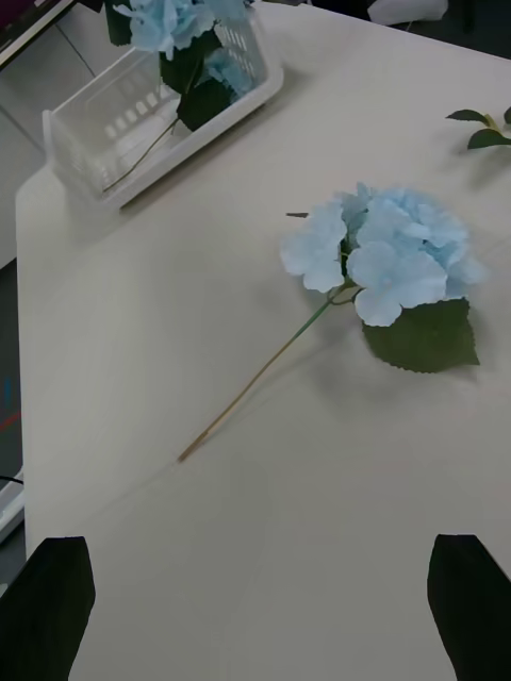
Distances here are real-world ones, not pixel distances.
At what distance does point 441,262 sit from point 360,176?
0.756 feet

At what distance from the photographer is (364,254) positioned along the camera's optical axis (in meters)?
0.288

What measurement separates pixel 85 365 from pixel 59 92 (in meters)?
2.199

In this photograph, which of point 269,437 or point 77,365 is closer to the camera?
point 269,437

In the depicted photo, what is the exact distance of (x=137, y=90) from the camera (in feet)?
2.598

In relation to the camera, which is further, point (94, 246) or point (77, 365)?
point (94, 246)

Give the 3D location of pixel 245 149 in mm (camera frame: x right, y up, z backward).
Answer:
(-7, 286, -619)

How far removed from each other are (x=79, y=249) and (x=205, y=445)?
1.506 ft

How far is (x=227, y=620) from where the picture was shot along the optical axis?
0.301 m

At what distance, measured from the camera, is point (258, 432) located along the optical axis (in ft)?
1.212

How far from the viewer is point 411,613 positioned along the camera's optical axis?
257mm

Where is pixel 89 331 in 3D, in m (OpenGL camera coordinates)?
(-0.213, 0.014, -0.557)

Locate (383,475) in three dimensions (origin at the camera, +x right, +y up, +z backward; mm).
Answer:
(98, -98, -306)

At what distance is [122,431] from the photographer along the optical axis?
1.444 ft

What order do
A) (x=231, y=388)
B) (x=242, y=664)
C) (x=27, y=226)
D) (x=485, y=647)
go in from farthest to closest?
(x=27, y=226)
(x=231, y=388)
(x=242, y=664)
(x=485, y=647)

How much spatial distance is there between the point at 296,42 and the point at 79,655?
35.58 inches

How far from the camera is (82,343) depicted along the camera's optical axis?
55.0cm

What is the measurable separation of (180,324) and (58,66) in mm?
2238

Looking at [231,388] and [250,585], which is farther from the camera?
[231,388]

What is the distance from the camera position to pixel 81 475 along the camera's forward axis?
435 millimetres

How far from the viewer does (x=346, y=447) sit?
12.92 inches

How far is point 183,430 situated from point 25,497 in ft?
0.679

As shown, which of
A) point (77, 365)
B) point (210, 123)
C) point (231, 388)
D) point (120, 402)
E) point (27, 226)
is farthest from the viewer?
point (27, 226)
